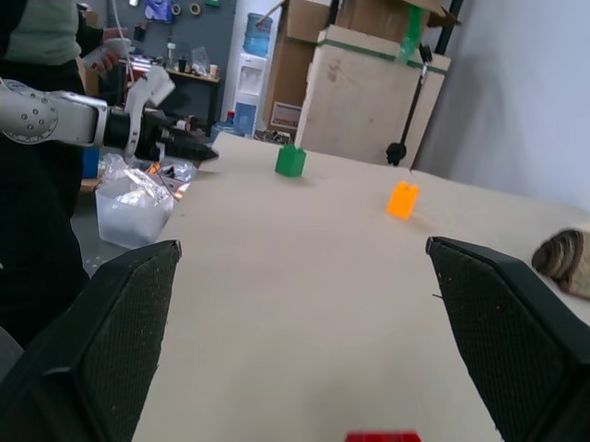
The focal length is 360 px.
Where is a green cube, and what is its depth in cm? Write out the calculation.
Location: (291, 157)
Edges: (287, 176), (294, 145)
Size in pixels = √((294 - 287)² + (176 - 145)²) = 32 px
Actual size ≈ 4.9 cm
Distance from the camera = focal length · actual size / size in pixels = 360 · 4.9 / 32 = 55.1 cm
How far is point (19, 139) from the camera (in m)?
0.380
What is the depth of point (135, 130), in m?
0.434
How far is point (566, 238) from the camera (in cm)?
41.1
